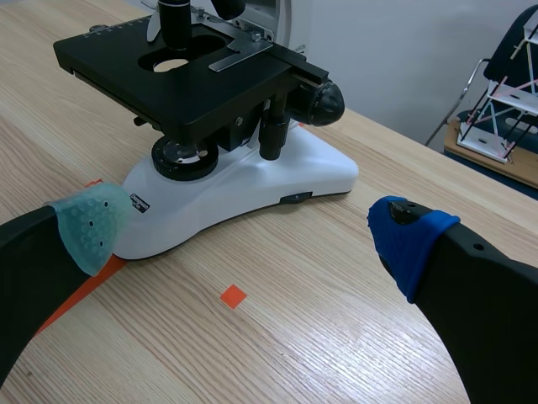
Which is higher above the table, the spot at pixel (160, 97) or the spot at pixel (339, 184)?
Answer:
spot at pixel (160, 97)
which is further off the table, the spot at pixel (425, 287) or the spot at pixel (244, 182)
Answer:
spot at pixel (425, 287)
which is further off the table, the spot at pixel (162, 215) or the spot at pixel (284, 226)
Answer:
spot at pixel (162, 215)
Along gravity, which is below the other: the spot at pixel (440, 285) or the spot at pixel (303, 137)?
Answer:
spot at pixel (303, 137)
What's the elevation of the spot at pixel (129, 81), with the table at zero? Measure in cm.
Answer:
18.5
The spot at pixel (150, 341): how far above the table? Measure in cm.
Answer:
0.0
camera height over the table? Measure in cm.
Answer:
30.7
